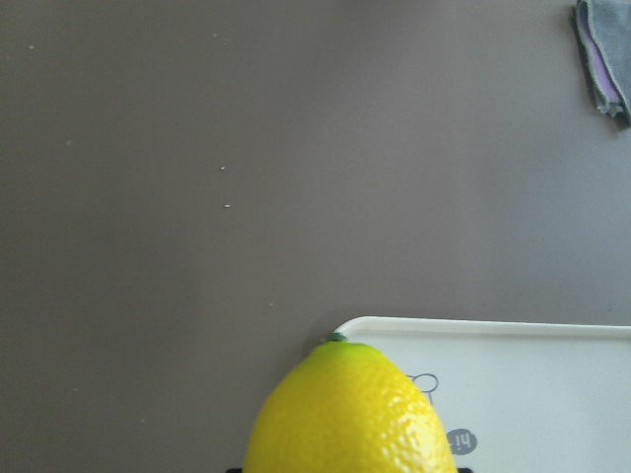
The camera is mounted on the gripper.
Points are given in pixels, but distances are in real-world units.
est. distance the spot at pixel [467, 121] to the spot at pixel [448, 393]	8.4 inches
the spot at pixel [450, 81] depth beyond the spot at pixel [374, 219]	2.0 inches
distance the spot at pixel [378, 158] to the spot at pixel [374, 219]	1.9 inches
